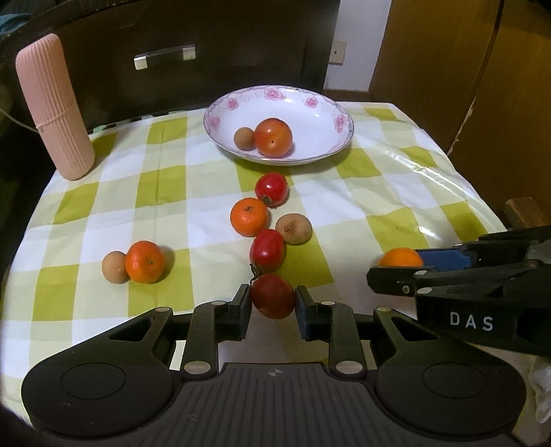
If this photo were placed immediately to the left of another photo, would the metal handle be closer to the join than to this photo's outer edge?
No.
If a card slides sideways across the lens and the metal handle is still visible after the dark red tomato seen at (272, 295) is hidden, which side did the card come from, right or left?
Right.
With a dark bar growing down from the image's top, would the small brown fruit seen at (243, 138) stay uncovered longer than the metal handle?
Yes.
